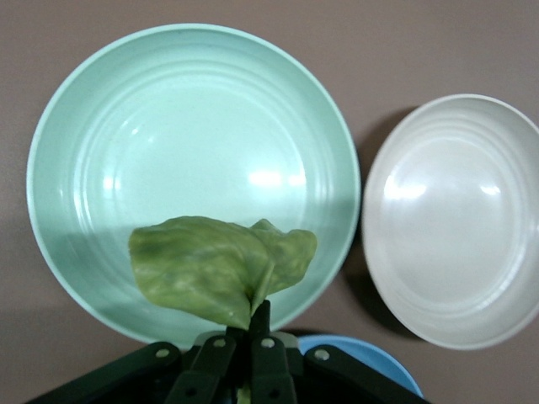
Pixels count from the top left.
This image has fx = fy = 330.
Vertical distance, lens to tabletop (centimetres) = 24
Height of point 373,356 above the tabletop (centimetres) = 2
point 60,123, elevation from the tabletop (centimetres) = 2
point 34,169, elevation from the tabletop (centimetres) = 3
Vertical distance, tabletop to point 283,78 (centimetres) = 2
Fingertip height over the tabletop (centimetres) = 8
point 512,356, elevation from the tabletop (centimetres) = 0
